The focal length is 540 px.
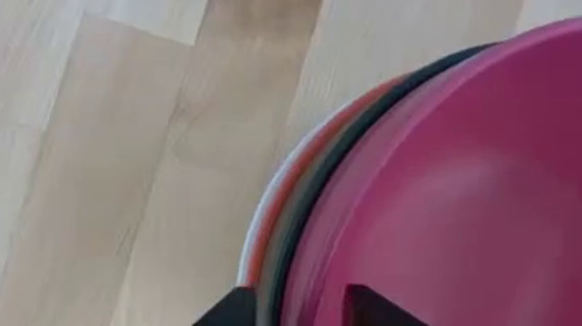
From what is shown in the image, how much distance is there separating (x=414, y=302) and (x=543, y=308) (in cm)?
4.5

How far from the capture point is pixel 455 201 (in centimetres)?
16.3

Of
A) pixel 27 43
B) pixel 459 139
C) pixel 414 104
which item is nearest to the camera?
pixel 414 104

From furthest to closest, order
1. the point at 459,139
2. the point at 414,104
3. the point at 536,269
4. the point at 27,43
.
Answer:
the point at 27,43 > the point at 536,269 > the point at 459,139 > the point at 414,104

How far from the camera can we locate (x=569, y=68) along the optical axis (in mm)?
138

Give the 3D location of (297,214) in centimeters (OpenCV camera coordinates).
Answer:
(0.1, 1.2, 12.6)

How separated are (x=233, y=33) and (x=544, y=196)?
13.8 centimetres

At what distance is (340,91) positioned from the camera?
244 mm

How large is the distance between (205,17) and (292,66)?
43 mm

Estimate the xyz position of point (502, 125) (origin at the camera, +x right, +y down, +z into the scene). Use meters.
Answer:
(0.058, -0.010, 0.152)

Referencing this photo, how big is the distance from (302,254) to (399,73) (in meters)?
0.15

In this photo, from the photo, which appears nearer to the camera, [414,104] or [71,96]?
[414,104]

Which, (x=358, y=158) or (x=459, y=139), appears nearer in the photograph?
(x=358, y=158)

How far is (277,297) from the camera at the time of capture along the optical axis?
120 millimetres

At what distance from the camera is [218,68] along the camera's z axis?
232 millimetres

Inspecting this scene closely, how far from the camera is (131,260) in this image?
0.22 m

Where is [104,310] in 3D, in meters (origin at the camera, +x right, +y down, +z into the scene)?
(-0.079, 0.063, 0.217)

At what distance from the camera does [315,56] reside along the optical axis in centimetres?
24.2

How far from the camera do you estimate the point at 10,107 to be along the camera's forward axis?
211 millimetres

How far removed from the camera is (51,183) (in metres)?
0.21

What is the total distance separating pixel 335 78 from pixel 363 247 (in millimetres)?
109

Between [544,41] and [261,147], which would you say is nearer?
[544,41]
